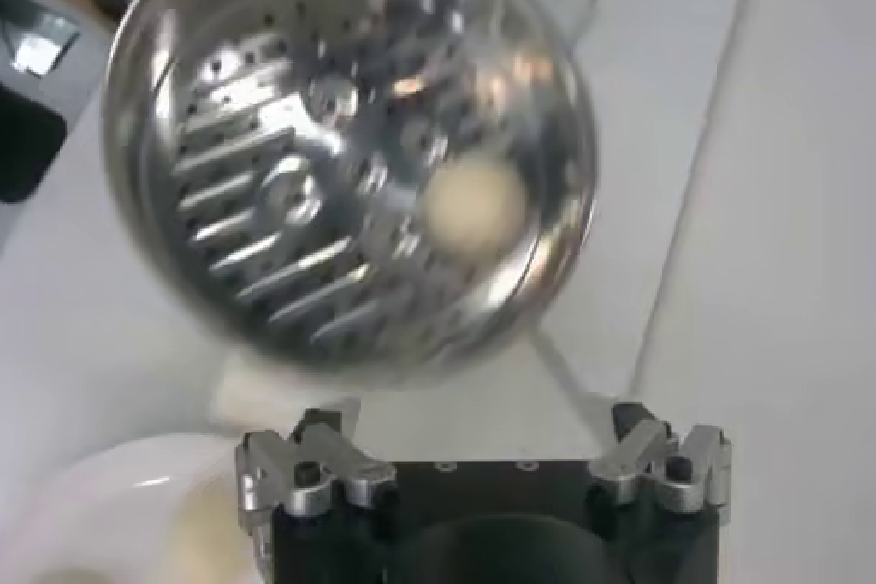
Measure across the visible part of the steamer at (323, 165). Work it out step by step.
Actual size ~ 30.8 cm
Endpoints: (108, 165), (596, 165)
Size in pixels = 596 - 108 = 488 px
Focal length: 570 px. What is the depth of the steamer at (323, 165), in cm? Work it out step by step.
Depth = focal length * actual size / size in pixels = 570 * 30.8 / 488 = 36.0 cm
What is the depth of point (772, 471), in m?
0.64
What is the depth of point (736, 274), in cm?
66.1
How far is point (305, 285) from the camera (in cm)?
39.1
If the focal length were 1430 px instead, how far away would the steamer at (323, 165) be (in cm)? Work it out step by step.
Depth = focal length * actual size / size in pixels = 1430 * 30.8 / 488 = 90.3 cm
